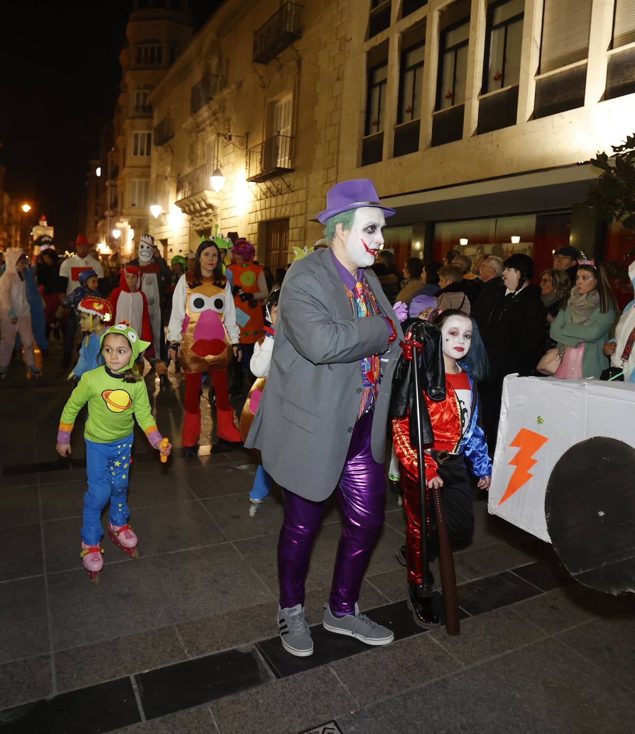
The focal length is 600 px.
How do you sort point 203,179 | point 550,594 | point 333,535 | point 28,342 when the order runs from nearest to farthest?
point 550,594
point 333,535
point 28,342
point 203,179

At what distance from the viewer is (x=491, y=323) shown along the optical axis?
5.86 m

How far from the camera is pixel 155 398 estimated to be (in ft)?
28.3

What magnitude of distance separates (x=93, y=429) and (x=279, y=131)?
16.6m

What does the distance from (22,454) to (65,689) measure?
374cm

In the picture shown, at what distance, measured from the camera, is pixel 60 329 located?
15.9 meters

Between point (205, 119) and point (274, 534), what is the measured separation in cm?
2397

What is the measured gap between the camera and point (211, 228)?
24.9 metres

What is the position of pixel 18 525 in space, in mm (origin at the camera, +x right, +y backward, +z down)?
(-2096, -4223, 1112)

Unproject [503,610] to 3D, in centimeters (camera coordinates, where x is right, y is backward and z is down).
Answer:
(104, -336, 136)

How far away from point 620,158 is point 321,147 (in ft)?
42.6

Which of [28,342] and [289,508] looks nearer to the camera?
[289,508]

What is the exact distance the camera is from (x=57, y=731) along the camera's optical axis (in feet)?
7.63

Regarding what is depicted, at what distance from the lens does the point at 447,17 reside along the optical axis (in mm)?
12258

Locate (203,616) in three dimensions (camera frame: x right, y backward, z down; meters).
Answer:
(-0.60, -3.20, 1.32)

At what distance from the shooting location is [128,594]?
3.39 meters

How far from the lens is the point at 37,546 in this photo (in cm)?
392

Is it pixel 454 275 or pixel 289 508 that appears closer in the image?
pixel 289 508

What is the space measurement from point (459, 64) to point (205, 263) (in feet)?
29.5

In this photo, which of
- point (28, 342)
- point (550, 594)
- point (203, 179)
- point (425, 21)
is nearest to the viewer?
point (550, 594)

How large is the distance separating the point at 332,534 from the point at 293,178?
14.8 metres

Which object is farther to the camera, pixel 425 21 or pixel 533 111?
pixel 425 21

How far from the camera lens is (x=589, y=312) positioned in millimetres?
5469
